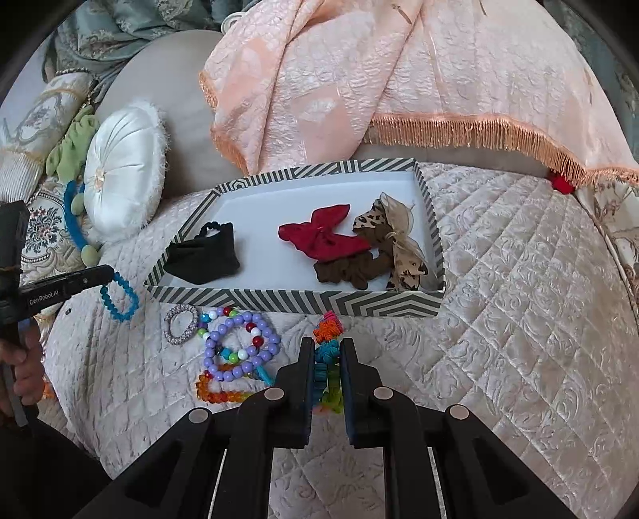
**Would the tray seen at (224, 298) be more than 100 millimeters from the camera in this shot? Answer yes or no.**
yes

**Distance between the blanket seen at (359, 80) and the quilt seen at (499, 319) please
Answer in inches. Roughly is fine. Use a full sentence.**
A string stretched from the blanket seen at (359, 80) to the quilt seen at (499, 319) would measure 14 inches.

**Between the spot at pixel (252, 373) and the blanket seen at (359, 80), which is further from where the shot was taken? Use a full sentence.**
Between the spot at pixel (252, 373) and the blanket seen at (359, 80), the one that lies farther from the camera is the blanket seen at (359, 80).

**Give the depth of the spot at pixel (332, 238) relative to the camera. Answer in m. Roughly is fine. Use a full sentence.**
In this image, the depth of the spot at pixel (332, 238) is roughly 0.22 meters.

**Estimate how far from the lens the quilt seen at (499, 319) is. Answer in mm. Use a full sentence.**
The quilt seen at (499, 319) is at a depth of 167 millimeters.

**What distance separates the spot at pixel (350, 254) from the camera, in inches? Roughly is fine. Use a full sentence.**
From the lens, the spot at pixel (350, 254) is about 8 inches away.

